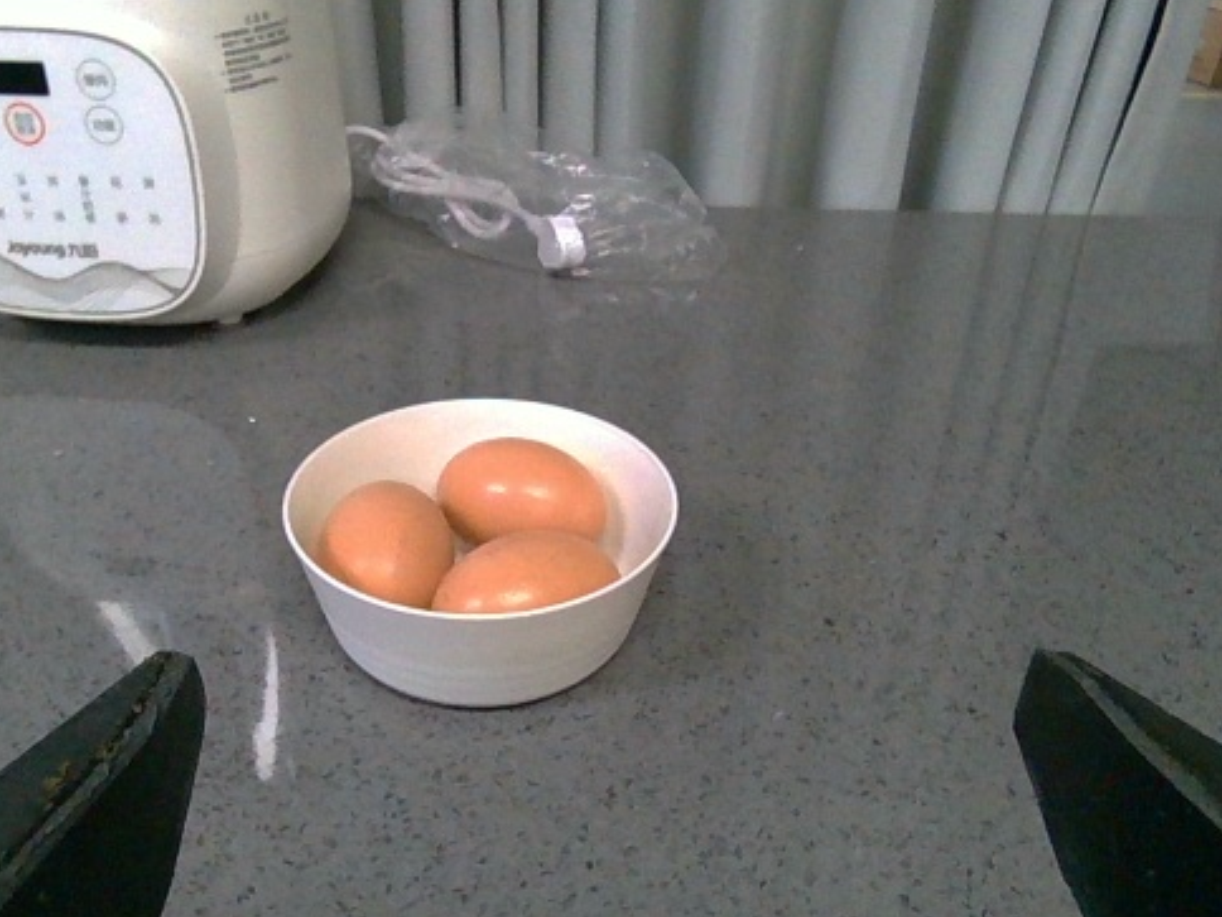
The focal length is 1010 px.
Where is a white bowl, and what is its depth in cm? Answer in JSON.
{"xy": [533, 655], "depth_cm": 27.4}
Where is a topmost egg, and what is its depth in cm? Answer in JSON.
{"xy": [503, 486], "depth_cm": 32.8}
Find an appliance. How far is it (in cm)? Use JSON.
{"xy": [107, 74], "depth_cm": 42.6}
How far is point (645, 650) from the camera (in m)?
0.314
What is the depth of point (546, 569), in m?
0.280
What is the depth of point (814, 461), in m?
0.414
